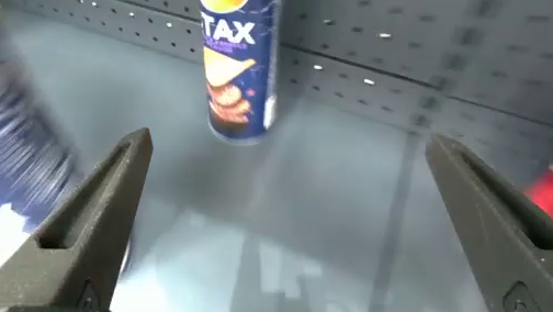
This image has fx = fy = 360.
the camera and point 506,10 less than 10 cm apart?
no
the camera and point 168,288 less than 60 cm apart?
yes
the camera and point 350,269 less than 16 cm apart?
no
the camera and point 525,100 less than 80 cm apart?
yes
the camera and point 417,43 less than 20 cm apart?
no
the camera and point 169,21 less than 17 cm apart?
no
